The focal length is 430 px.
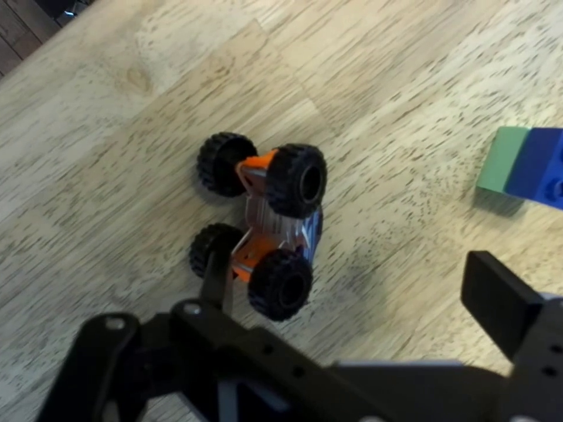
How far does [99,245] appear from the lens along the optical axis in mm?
192

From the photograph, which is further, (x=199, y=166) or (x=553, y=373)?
(x=199, y=166)

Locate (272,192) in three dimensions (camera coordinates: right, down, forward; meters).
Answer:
(-0.003, -0.007, 0.155)

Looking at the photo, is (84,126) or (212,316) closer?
(212,316)

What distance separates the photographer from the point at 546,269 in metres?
0.242

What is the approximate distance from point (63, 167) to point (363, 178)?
0.136 meters

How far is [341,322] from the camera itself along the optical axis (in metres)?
0.227

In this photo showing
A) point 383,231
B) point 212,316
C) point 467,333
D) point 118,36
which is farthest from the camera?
point 467,333

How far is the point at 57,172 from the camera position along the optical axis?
18.1 centimetres

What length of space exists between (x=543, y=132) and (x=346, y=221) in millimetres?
93

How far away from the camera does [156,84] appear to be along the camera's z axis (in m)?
0.181

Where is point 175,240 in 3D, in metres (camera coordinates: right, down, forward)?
(-0.049, 0.014, 0.198)

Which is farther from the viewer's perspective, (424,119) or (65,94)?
(424,119)

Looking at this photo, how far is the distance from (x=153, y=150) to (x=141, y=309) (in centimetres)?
7.6

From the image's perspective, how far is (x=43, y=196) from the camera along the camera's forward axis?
182 mm

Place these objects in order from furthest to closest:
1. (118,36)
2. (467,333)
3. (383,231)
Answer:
(467,333) → (383,231) → (118,36)

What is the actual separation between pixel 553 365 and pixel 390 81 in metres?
0.145

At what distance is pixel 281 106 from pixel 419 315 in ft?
0.438

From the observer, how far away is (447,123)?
0.211 meters

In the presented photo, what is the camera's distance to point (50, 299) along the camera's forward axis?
0.193 meters

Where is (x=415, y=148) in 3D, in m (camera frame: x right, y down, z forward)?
(0.065, -0.030, 0.211)

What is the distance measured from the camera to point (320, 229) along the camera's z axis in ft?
0.631
